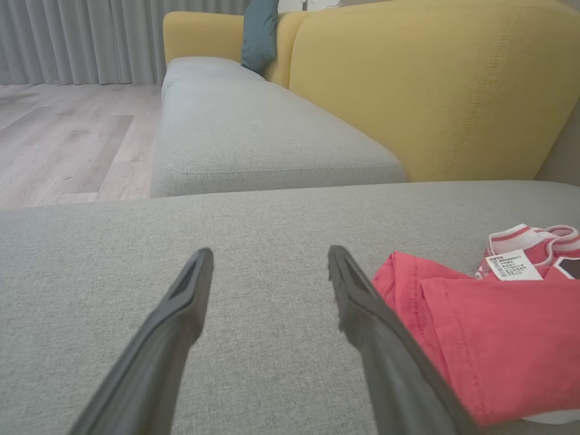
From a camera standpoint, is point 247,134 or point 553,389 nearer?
point 553,389

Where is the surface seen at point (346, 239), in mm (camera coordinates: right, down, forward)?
(58, 23, 312)

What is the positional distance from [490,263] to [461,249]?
0.090 m

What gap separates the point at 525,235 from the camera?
259mm

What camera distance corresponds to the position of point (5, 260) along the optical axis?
0.247 meters

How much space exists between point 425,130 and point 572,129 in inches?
13.04

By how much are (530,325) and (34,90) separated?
11.923 feet

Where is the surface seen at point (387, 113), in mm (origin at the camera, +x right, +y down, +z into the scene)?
(257, -274, 809)

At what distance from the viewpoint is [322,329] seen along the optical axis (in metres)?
0.213

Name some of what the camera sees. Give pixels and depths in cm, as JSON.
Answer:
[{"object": "garment", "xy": [516, 339], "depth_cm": 17.3}]

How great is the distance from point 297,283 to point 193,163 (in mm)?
396

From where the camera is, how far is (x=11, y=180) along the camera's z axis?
1.097 metres

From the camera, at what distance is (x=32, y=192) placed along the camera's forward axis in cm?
103.7

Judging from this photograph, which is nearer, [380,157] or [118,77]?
[380,157]

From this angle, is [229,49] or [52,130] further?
[229,49]

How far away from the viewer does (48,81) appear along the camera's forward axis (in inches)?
111.73

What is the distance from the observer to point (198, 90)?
106.8 cm

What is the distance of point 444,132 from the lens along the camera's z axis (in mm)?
657
